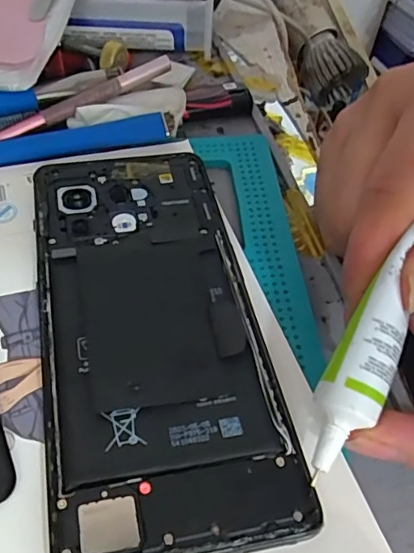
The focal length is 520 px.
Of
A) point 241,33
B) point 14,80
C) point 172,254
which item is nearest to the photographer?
point 172,254

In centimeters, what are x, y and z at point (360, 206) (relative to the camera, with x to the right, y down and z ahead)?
(4.8, -2.2, 16.7)

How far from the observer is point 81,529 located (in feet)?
0.429

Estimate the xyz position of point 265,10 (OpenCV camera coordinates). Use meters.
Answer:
(0.040, -0.184, 0.371)

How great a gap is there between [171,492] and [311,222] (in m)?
0.134

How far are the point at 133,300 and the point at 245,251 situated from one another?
0.184 ft

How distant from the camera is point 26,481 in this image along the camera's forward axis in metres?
0.144

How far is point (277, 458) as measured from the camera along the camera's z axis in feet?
0.486

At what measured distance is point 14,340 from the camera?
0.174 metres

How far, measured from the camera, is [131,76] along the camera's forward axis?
0.258 meters

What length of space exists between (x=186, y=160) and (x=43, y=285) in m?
0.088

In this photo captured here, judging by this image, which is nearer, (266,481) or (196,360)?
(266,481)

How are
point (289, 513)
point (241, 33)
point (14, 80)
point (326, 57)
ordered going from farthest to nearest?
point (326, 57) > point (241, 33) > point (14, 80) > point (289, 513)

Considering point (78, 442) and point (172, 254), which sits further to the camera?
point (172, 254)

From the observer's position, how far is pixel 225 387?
0.525 ft

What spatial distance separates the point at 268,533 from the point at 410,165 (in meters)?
0.112

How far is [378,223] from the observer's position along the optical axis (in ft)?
0.522

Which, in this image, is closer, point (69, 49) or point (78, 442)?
point (78, 442)

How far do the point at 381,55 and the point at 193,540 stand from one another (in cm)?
112.7

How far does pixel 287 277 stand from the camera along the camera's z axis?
8.04 inches

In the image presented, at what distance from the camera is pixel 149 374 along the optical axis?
159mm

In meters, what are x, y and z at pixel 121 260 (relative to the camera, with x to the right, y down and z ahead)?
(-0.032, -0.006, 0.190)

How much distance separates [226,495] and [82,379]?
0.182ft
